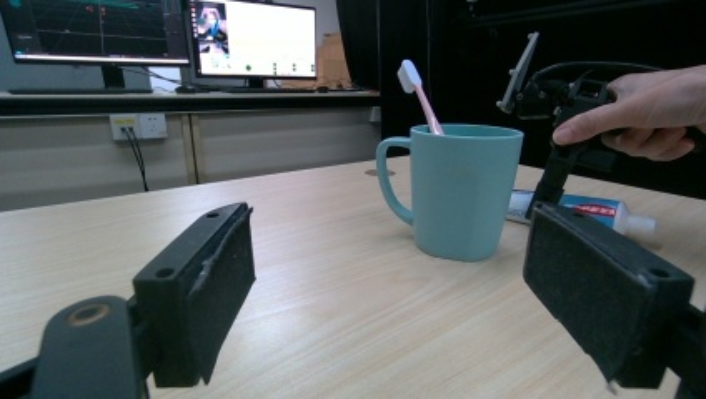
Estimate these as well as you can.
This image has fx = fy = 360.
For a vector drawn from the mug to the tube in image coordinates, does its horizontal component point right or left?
Right.
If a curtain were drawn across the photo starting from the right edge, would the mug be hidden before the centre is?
Yes.
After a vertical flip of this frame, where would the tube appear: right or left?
Right.
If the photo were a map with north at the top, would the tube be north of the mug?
No.
